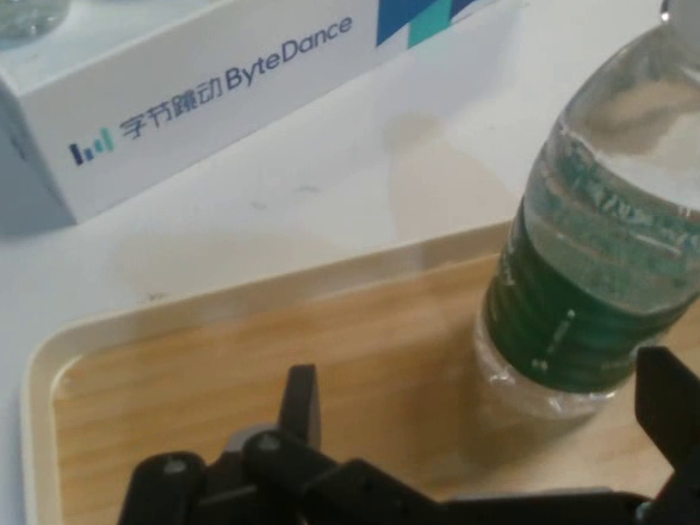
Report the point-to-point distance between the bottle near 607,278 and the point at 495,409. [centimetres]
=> 10 centimetres
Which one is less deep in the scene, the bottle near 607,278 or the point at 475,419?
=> the bottle near 607,278
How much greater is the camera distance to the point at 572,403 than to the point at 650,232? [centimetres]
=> 9 centimetres
